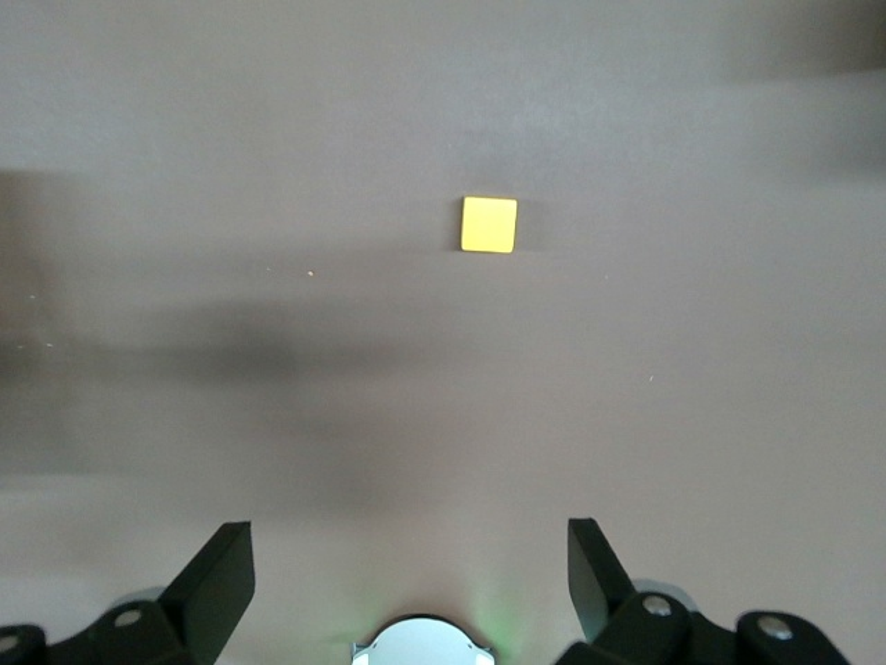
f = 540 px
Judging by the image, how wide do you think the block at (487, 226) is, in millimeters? 54 millimeters
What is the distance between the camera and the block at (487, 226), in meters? 0.508 meters
